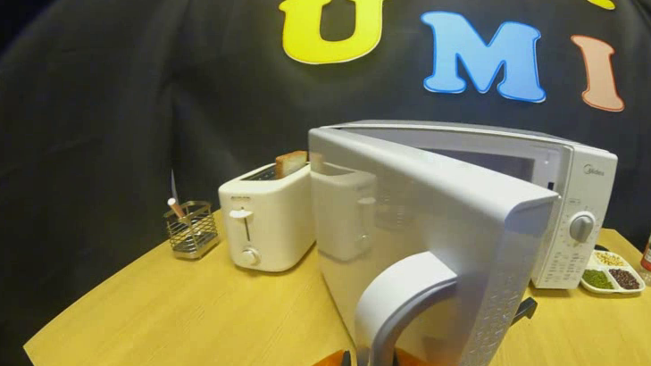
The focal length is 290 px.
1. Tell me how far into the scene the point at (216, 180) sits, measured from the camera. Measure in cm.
90.8 centimetres
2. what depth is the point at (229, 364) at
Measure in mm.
258 millimetres
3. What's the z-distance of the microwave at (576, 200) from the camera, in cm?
25.6 centimetres
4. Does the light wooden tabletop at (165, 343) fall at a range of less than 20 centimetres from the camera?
nope
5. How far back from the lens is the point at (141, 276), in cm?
48.2 centimetres
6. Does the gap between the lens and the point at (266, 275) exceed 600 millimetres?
nope
